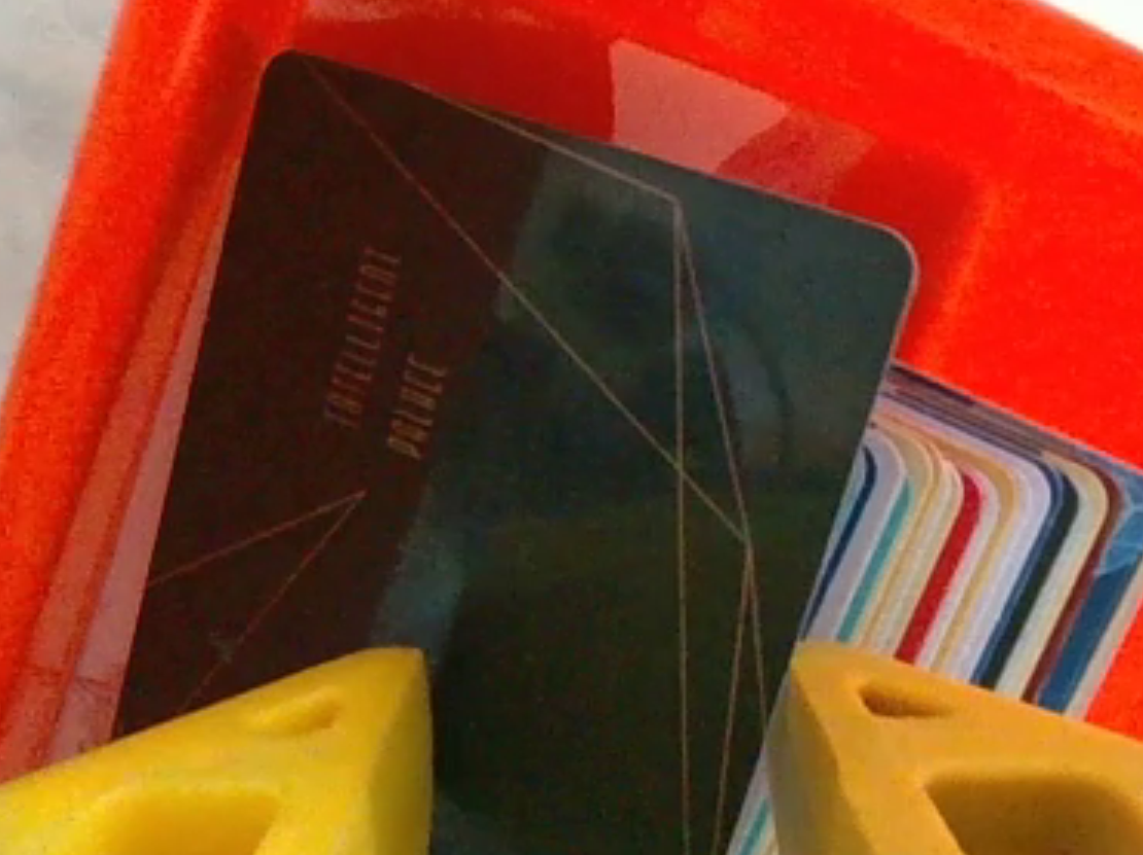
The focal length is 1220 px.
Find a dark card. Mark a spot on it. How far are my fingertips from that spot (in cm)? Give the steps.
Where the fingertips would meet: at (598, 714), depth ≈ 9.3 cm
Dark card: at (535, 390), depth ≈ 8.4 cm
Ahead = object depth - fingertip depth = 8.4 - 9.3 = -0.9 cm
Right of the fingertips ≈ -0.4 cm
Down from the fingertips ≈ -2.6 cm
Total distance = √(ahead² + right² + down²) = √((-0.9)² + (-0.4)² + (-2.6)²) = 2.8 cm
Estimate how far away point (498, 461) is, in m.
0.085
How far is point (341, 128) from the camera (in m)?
0.085
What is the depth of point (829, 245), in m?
0.080
